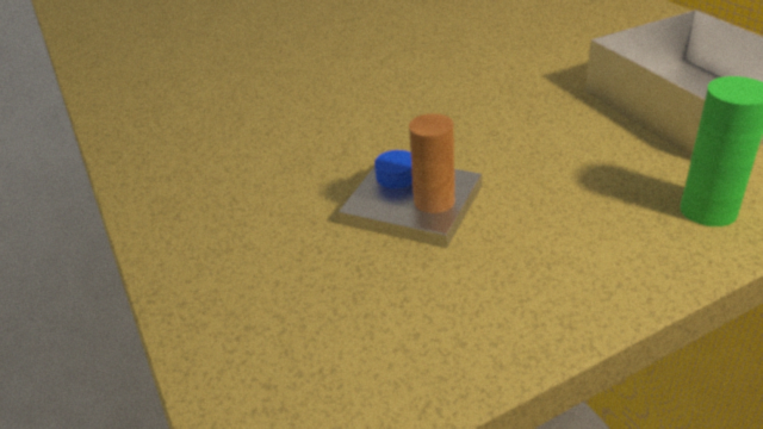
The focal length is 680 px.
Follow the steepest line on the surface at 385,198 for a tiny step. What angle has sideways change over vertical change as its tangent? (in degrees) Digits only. 90
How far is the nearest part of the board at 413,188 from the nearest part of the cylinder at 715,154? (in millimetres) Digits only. 121
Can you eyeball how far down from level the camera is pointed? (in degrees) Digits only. 37
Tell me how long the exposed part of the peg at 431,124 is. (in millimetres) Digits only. 54
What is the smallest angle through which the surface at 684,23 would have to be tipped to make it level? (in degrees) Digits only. 90
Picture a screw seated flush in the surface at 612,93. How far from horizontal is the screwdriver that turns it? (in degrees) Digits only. 0
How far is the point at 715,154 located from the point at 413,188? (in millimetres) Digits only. 170
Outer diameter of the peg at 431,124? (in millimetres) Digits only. 26
